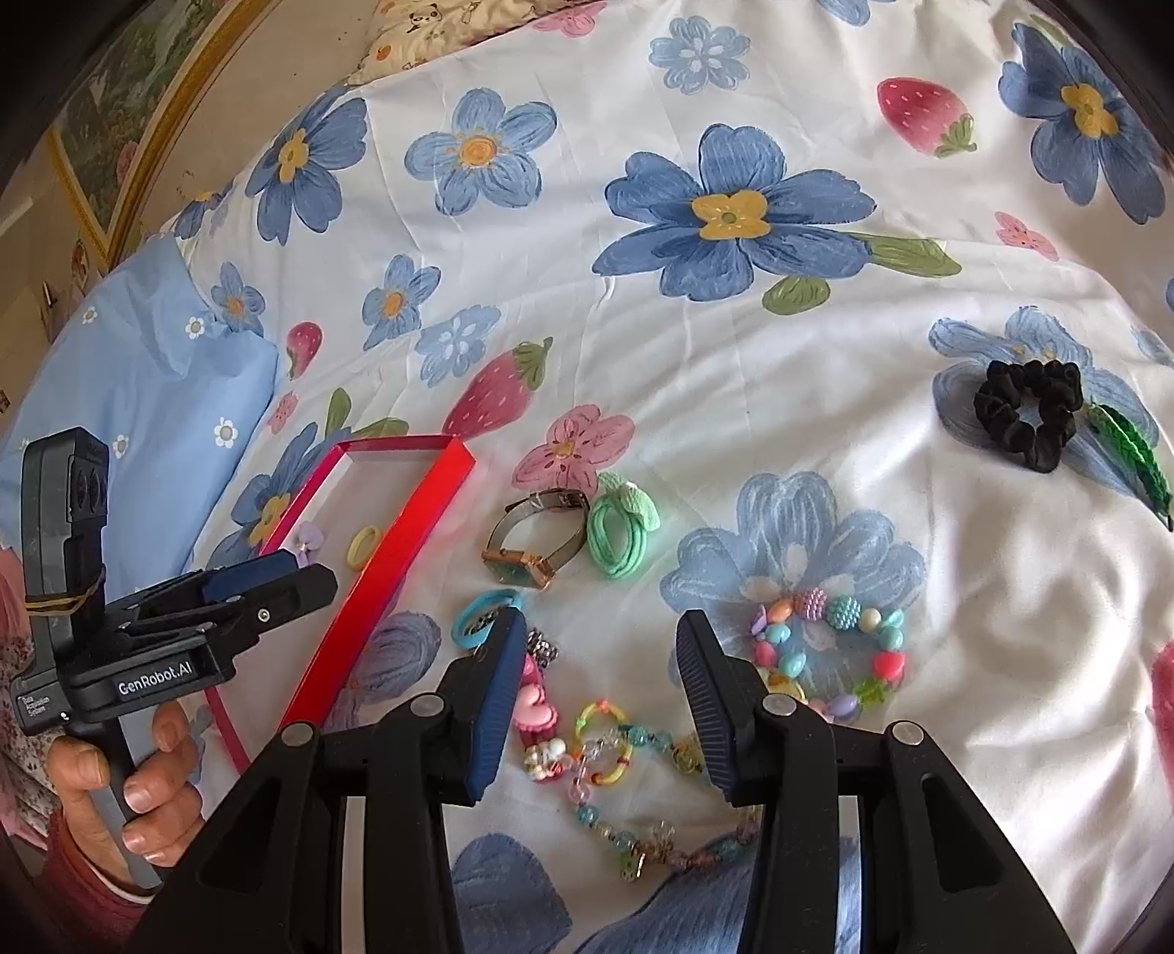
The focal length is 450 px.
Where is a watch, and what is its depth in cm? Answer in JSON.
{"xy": [519, 568], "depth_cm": 22.3}
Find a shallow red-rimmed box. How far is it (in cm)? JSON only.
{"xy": [356, 488], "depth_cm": 38.8}
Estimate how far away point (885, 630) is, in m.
0.14
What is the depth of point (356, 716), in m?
0.21
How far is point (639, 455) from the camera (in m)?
0.25
